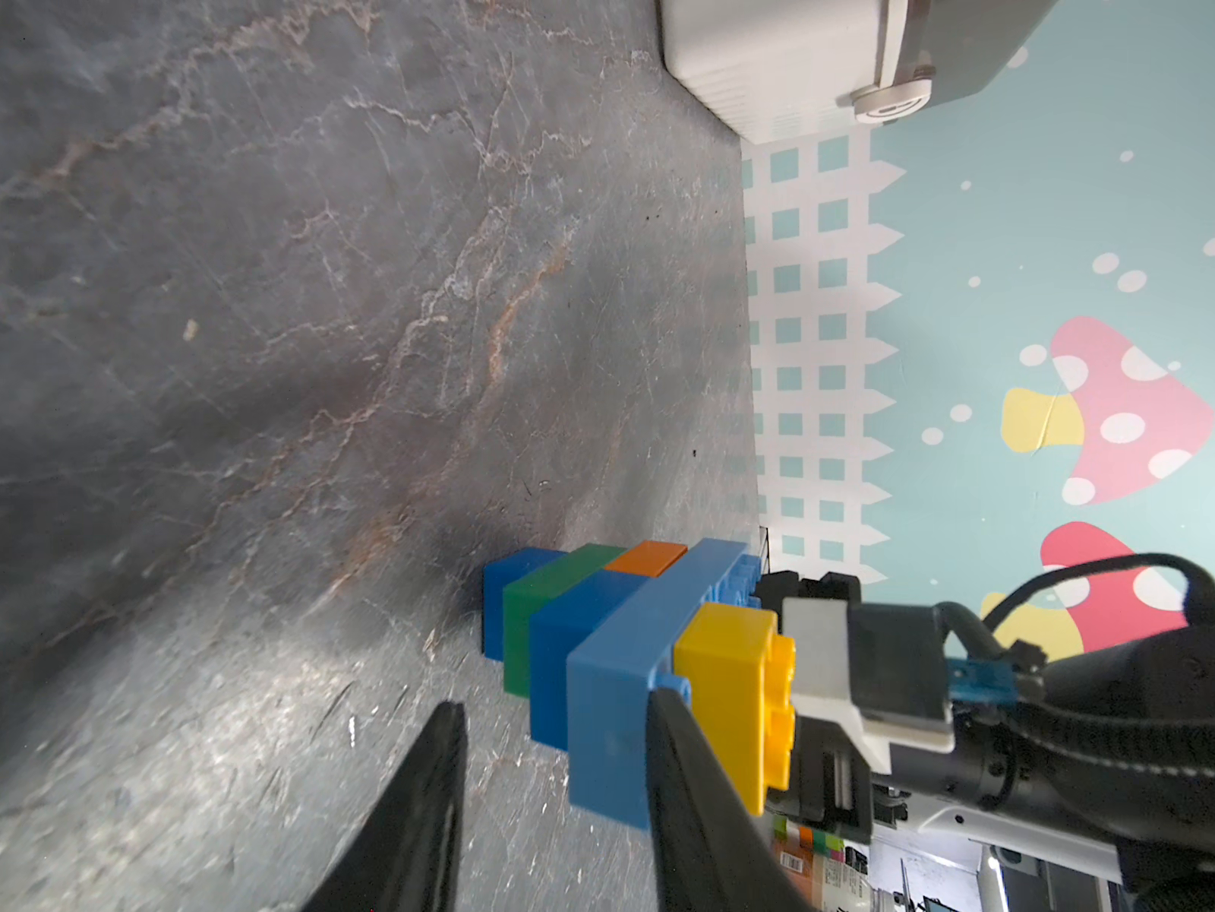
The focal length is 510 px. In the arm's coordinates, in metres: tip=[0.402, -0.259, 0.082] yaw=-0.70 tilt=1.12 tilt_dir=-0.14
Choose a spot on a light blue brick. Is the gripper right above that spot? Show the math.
Light blue brick: at (610, 712)
Going straight down, the gripper lands at: (324, 662)
Error right in the image ≈ 0.008 m
Error up in the image ≈ 0.001 m
Image right, in the arm's axes = (cos(yaw), sin(yaw)) = (cos(-0.70), sin(-0.70)) = (0.765, -0.644)
Image up, in the arm's axes = (-sin(yaw), cos(yaw)) = (0.644, 0.765)
Move = error right × image right + error up × image up = 0.008 × (0.765, -0.644) + 0.001 × (0.644, 0.765) = (0.007, -0.004) m
Goal = tip + move = (0.402, -0.259) + (0.007, -0.004) = (0.409, -0.263) m
Length of the move = √(0.007² + (-0.004)²) = 0.008 m
Lined up (within 0.02 m)? 0.008 < 0.02, so yes
